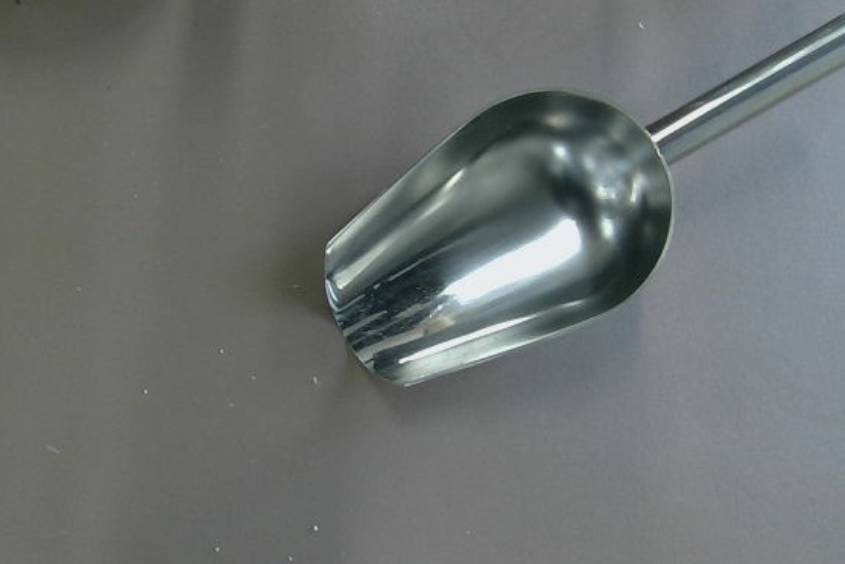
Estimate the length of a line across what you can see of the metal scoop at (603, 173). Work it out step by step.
Actual size: about 8.0 cm
Edges: (568, 94), (648, 274)
Size in the image = sqrt((648 - 568)^2 + (274 - 94)^2) = 197 px
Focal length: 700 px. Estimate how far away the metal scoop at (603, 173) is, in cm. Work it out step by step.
Distance = focal length * actual size / size in the image = 700 * 8.0 / 197 = 28.4 cm
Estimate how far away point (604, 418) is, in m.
0.307
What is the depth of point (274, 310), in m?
0.317
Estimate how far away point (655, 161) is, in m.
0.280
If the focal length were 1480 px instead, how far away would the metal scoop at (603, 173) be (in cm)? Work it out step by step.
Distance = focal length * actual size / size in the image = 1480 * 8.0 / 197 = 60.1 cm
